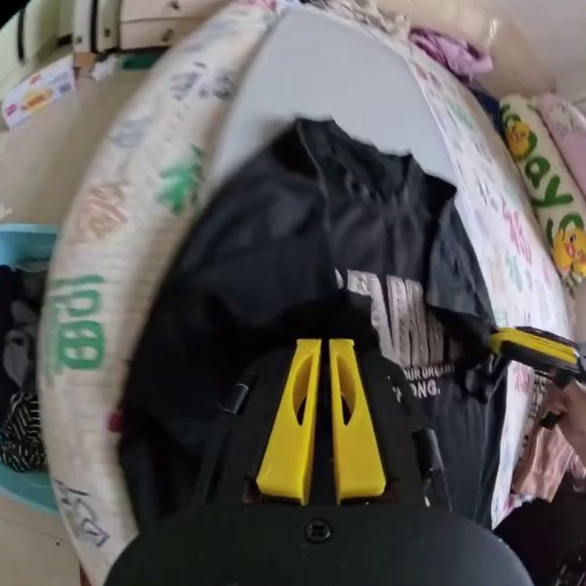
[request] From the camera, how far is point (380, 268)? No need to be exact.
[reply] 0.32 m.
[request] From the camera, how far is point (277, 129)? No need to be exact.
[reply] 0.33 m.
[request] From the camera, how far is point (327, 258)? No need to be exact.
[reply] 0.28 m.
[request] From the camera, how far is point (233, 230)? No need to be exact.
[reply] 0.25 m.
